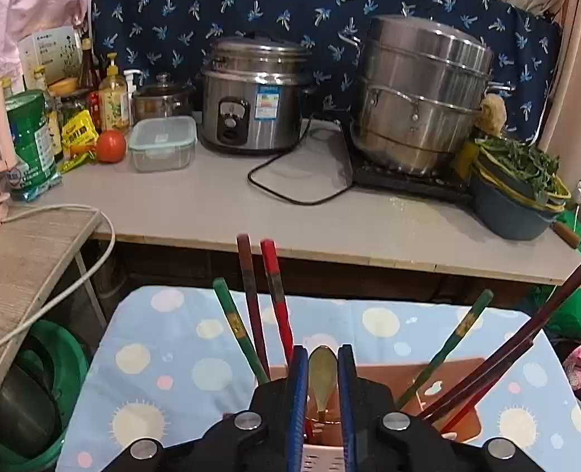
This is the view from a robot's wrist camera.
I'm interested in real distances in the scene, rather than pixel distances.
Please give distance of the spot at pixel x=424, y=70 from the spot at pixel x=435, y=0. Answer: 437 millimeters.
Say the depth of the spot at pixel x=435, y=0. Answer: 733 millimeters.
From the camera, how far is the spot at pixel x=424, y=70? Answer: 545 millimeters.
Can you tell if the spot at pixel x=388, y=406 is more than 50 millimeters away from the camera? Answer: Yes.
